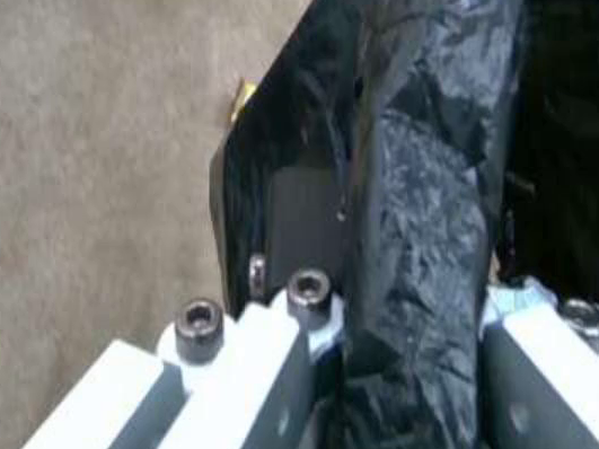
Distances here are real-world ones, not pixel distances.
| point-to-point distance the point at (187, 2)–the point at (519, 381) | 0.80 metres |
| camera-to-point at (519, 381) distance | 0.08 metres |
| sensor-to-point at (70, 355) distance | 0.58 metres |
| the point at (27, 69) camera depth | 0.68 metres |
